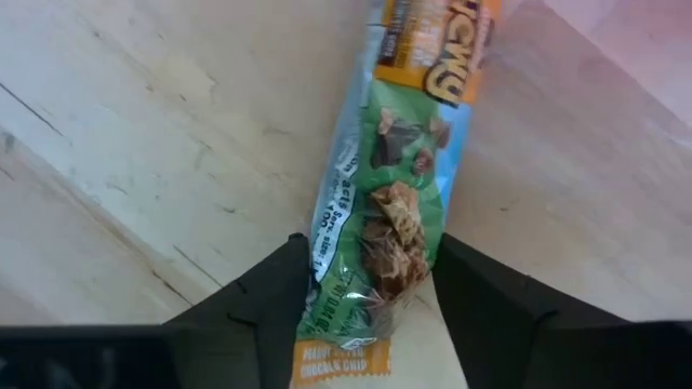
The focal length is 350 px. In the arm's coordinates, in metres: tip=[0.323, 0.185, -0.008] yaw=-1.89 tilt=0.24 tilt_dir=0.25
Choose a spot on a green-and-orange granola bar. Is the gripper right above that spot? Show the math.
Green-and-orange granola bar: pixel (395, 195)
Where the gripper would land: (378, 254)
Gap right in the picture: about 0.004 m
Gap up in the picture: about 0.021 m
Picture right, in the arm's axes = (cos(yaw), sin(yaw)) = (cos(-1.89), sin(-1.89)) = (-0.314, -0.949)
Picture up, in the arm's axes = (-sin(yaw), cos(yaw)) = (0.949, -0.314)
Move = gap right * picture right + gap up * picture up = 0.004 * (-0.314, -0.949) + 0.021 * (0.949, -0.314) = (0.019, -0.010) m
Target = tip + move = (0.323, 0.185) + (0.019, -0.010) = (0.342, 0.175) m
Distance to move = sqrt(0.019^2 + (-0.010)^2) = 0.021 m
Lined up (within 0.02 m)? 0.021 >= 0.02, so no
